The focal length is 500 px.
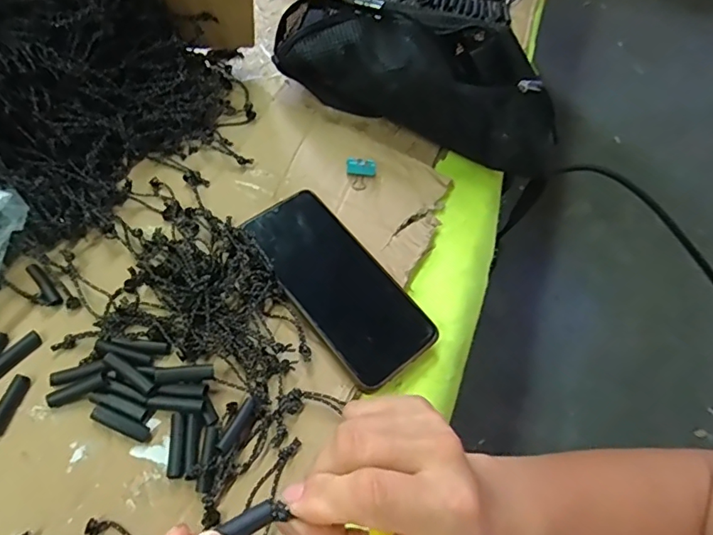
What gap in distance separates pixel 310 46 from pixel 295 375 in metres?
0.289

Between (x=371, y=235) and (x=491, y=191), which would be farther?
(x=491, y=191)

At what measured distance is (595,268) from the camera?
4.792ft

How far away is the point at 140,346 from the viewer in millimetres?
334

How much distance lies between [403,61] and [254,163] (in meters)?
0.158

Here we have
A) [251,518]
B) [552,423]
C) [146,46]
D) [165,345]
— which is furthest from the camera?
[552,423]

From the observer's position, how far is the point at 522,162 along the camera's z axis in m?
0.463

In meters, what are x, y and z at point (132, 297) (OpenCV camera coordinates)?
(-0.163, 0.021, 0.354)

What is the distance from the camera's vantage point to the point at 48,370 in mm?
321

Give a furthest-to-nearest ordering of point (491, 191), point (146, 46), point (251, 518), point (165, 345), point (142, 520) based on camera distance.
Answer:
point (491, 191)
point (146, 46)
point (165, 345)
point (142, 520)
point (251, 518)

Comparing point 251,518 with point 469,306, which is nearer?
point 251,518

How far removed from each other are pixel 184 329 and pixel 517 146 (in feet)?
1.065

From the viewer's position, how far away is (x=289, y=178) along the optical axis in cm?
43.7

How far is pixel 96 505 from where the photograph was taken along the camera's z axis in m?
0.297

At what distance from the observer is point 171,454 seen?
31.2 cm

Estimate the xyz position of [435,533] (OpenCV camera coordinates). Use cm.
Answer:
(2.9, 9.8, 20.1)

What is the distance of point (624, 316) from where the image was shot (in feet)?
4.657

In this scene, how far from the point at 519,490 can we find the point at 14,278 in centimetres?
35.1

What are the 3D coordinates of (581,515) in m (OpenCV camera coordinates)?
(0.121, 0.133, 0.298)

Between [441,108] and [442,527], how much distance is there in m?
0.347

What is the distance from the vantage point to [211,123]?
1.448 ft

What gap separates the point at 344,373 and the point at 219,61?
0.346 m

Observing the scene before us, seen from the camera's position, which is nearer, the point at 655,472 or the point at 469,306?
the point at 655,472
